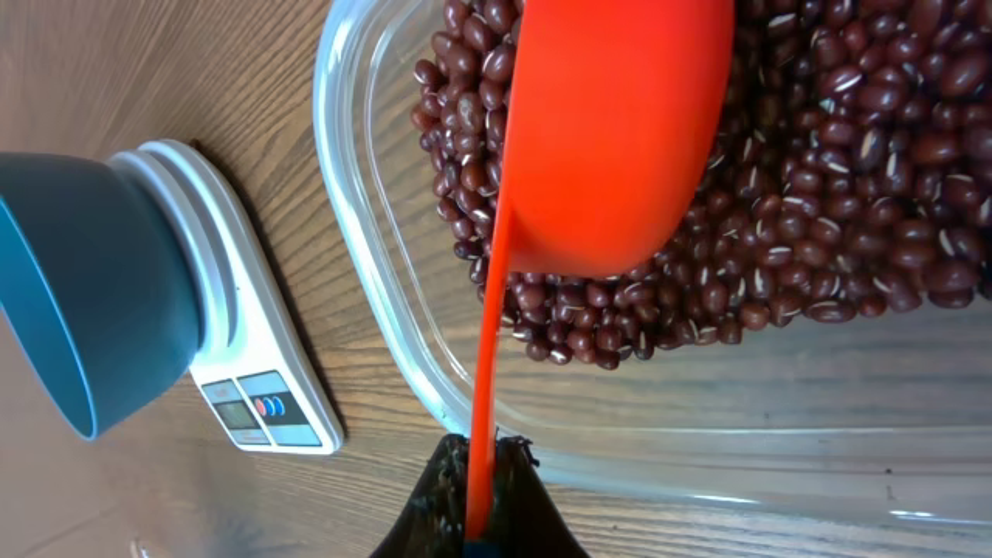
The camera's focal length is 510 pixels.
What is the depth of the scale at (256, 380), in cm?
32.1
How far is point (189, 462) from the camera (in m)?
0.552
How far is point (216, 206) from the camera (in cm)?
28.1
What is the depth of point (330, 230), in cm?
25.9
